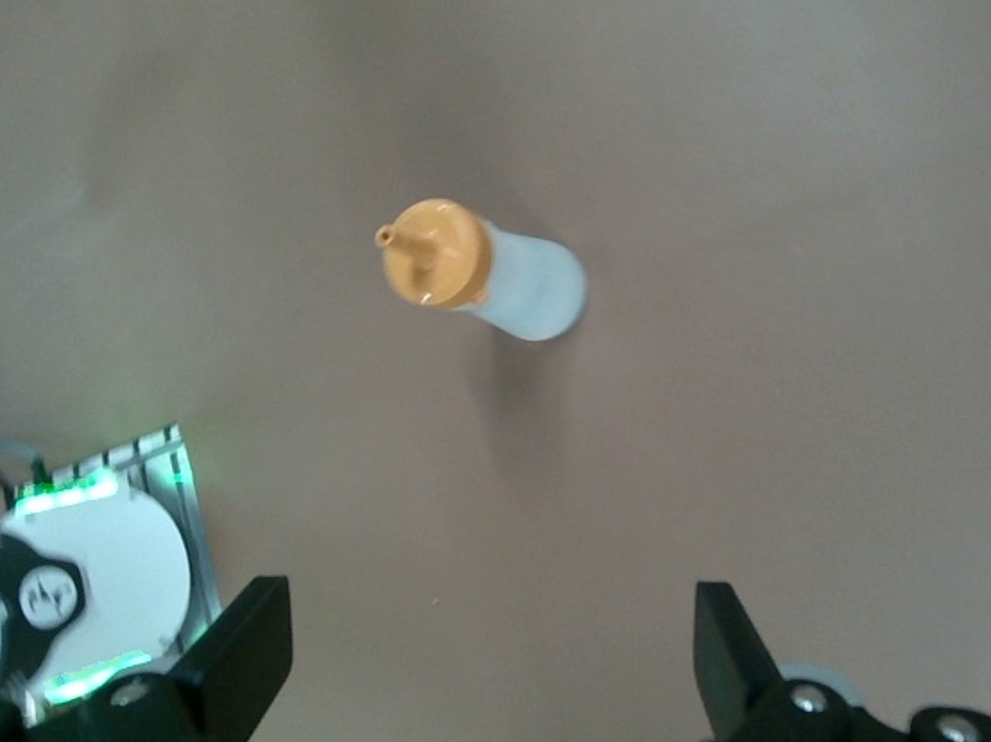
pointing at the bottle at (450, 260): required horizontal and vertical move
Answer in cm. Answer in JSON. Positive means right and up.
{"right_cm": -3.3, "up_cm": 7.9}

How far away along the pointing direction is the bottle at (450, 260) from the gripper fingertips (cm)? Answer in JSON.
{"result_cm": 18.6}

